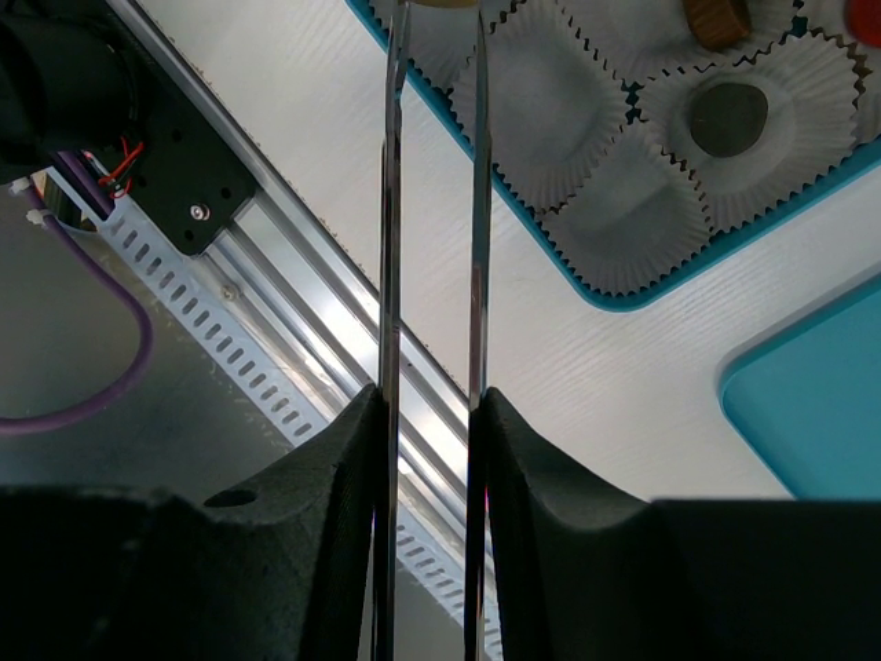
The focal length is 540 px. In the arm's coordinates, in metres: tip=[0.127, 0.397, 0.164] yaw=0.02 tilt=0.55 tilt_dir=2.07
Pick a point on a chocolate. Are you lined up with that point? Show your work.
Chocolate: pixel (730, 113)
Going straight down, the gripper lands at: (516, 260)
Offset right in the image: about 0.086 m
Offset up in the image: about 0.073 m
Image right, in the arm's axes = (cos(yaw), sin(yaw)) = (cos(0.02), sin(0.02)) = (1.000, 0.020)
Image up, in the arm's axes = (-sin(yaw), cos(yaw)) = (-0.020, 1.000)
Move = offset right * image right + offset up * image up = 0.086 * (1.000, 0.020) + 0.073 * (-0.020, 1.000) = (0.085, 0.075) m
New position = tip + move = (0.127, 0.397) + (0.085, 0.075) = (0.212, 0.472) m
Distance to move = sqrt(0.085^2 + 0.075^2) = 0.113 m
Lined up (within 0.02 m)? 0.113 >= 0.02, so no
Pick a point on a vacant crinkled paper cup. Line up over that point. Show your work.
Vacant crinkled paper cup: pixel (558, 106)
Going straight down, the gripper lands at: (516, 260)
Offset right in the image: about 0.016 m
Offset up in the image: about 0.075 m
Image right, in the arm's axes = (cos(yaw), sin(yaw)) = (cos(0.02), sin(0.02)) = (1.000, 0.020)
Image up, in the arm's axes = (-sin(yaw), cos(yaw)) = (-0.020, 1.000)
Move = offset right * image right + offset up * image up = 0.016 * (1.000, 0.020) + 0.075 * (-0.020, 1.000) = (0.015, 0.075) m
New position = tip + move = (0.127, 0.397) + (0.015, 0.075) = (0.142, 0.472) m
Distance to move = sqrt(0.015^2 + 0.075^2) = 0.076 m
Lined up before the move (within 0.02 m)? 0.076 >= 0.02, so no
